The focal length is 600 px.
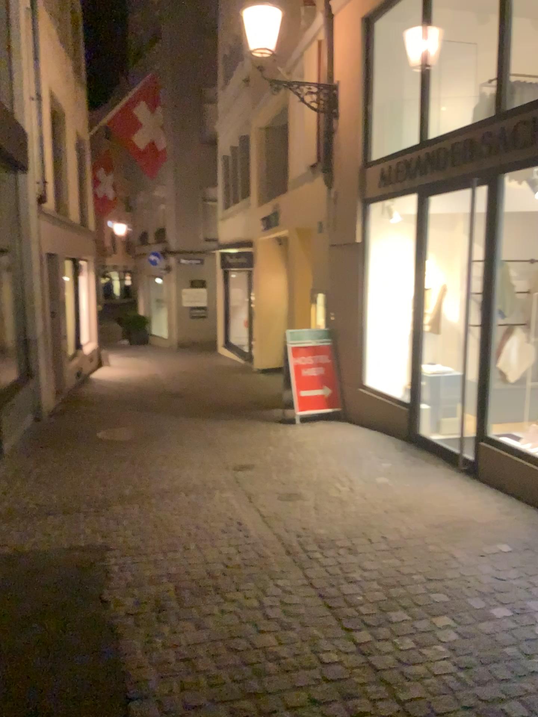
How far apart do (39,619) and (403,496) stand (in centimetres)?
275

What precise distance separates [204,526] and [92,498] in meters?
1.05

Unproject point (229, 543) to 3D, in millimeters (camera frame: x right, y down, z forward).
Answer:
(-239, 1212, 3785)

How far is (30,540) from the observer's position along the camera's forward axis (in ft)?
12.6

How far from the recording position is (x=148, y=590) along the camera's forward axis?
3.16 m

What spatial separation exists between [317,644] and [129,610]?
3.09ft

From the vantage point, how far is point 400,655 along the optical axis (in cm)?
260

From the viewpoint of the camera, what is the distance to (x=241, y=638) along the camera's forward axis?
2.73m

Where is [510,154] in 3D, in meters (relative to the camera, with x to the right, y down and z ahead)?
(1.86, -1.51, 4.63)

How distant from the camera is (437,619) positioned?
113 inches

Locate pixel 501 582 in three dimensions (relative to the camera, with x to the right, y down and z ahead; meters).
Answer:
(1.25, 1.24, 3.22)

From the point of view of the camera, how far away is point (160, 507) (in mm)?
4430

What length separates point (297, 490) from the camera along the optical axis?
4797 mm

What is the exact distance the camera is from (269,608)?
3.00m

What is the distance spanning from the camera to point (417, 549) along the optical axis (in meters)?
3.67
